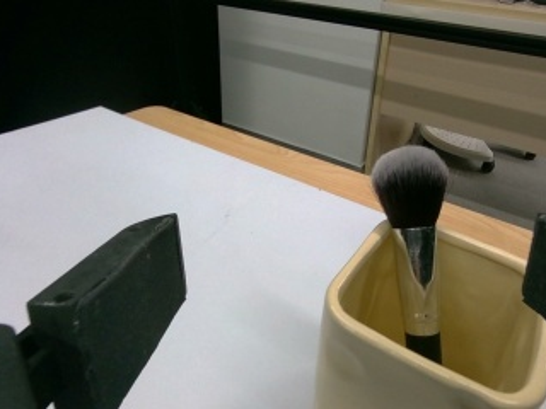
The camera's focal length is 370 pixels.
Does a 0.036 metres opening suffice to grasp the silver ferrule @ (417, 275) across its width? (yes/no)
Yes.
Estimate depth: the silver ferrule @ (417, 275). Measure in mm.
173 millimetres.
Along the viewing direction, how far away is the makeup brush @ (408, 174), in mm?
165 millimetres.
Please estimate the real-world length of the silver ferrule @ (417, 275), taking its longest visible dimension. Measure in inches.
2.0 inches.
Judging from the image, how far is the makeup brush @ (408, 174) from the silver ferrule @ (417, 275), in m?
0.047 metres.
